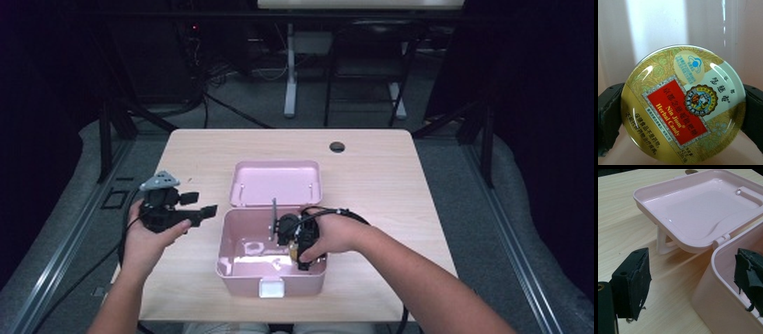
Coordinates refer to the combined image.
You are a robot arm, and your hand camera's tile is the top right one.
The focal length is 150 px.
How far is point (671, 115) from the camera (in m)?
0.069
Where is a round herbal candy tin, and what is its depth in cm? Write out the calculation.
Position in the image: (684, 104)
Opposite edges: (621, 104), (744, 104)
Span in pixels = 744 - 621 = 123 px
Actual span ≈ 5.9 cm
Distance = focal length × actual span / span in pixels = 150 × 5.9 / 123 = 7.2 cm
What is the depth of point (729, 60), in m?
0.160
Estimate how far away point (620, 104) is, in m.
0.078
